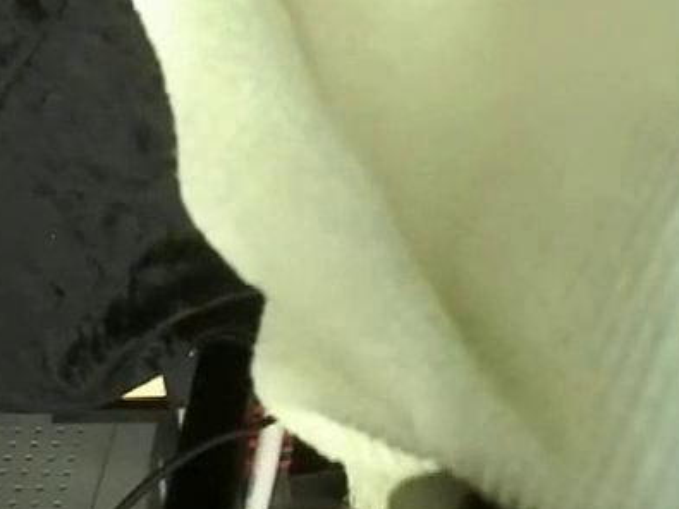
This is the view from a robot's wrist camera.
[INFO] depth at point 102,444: 150.2 cm
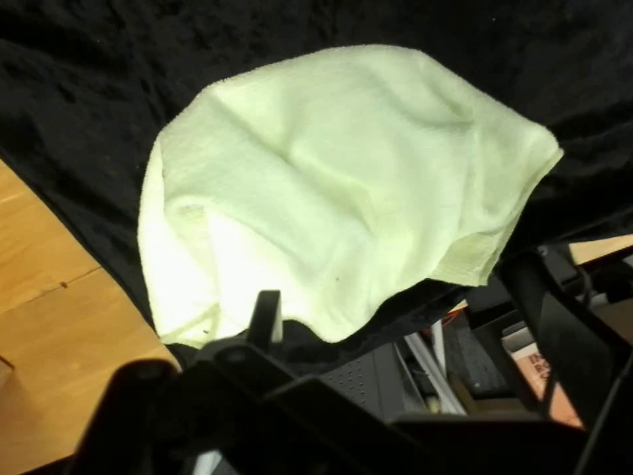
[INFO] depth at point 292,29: 26.1 cm
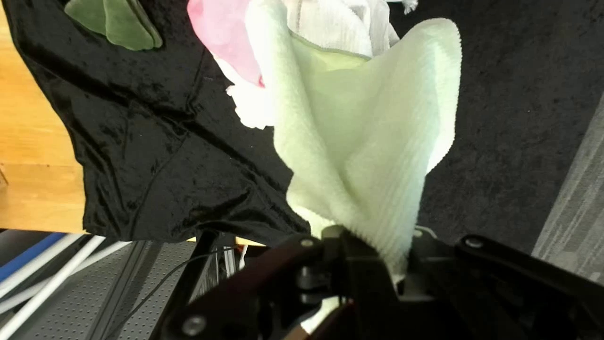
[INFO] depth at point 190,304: 9.0 cm
